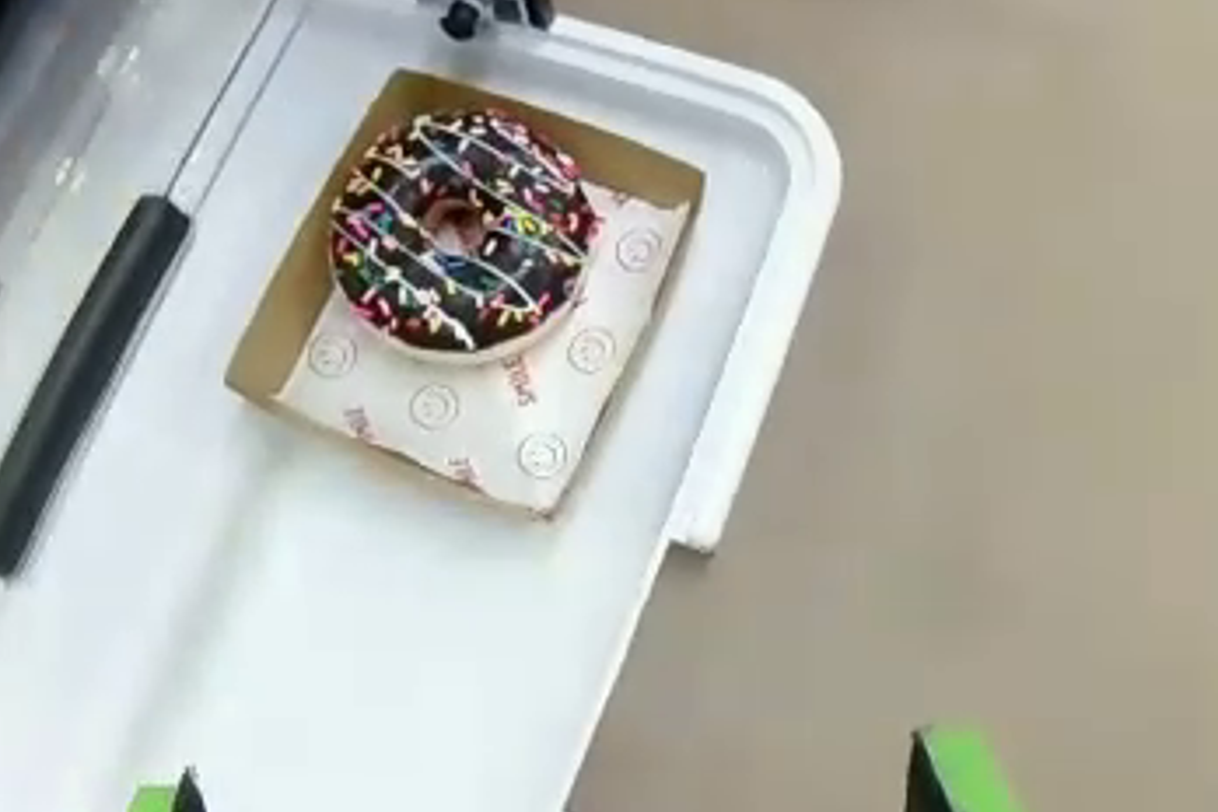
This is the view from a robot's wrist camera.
From this photo, how wide is the sprinkled donut at pixel (474, 180)? In centimetres, please. No need to be exact.
Approximately 9cm.
Work out how far the sprinkled donut at pixel (474, 180) is from the camera's viewpoint. In centimetres, please. No need to be exact.
The depth is 44cm.
